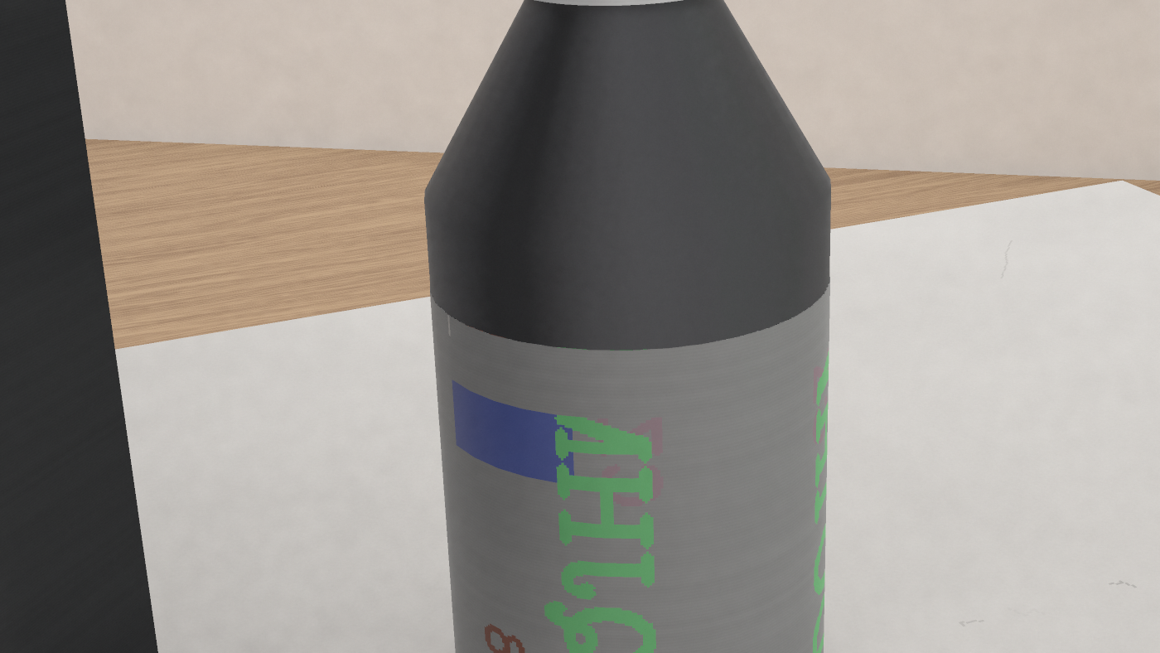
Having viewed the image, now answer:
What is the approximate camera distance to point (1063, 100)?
2.746 m

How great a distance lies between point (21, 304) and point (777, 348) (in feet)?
0.315

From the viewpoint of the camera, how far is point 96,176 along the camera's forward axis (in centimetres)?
297.8

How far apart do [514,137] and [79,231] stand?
2.21 inches

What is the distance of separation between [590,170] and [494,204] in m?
0.014

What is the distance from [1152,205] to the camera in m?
0.530

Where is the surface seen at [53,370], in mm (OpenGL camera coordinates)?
(-65, -5, -217)

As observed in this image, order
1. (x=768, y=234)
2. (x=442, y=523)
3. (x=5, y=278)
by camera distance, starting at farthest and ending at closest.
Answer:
(x=442, y=523), (x=768, y=234), (x=5, y=278)

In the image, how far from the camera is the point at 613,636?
0.799ft

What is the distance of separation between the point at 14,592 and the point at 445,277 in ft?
0.225

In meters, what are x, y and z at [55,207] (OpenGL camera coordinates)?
(-0.063, 0.014, -0.214)

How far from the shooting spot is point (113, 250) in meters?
2.614

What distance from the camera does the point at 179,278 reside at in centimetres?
249.2

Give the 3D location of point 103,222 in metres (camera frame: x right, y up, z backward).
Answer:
(-0.738, 0.161, -2.743)

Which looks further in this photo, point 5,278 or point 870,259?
point 870,259

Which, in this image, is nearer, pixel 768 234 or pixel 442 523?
pixel 768 234

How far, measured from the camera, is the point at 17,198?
208 millimetres

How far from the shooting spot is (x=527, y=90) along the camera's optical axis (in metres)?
0.231

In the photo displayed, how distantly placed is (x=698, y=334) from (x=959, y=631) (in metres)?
0.112

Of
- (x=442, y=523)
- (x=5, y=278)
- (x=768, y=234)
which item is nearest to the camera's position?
(x=5, y=278)

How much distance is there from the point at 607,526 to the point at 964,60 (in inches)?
103.57

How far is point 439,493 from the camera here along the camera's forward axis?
370 millimetres
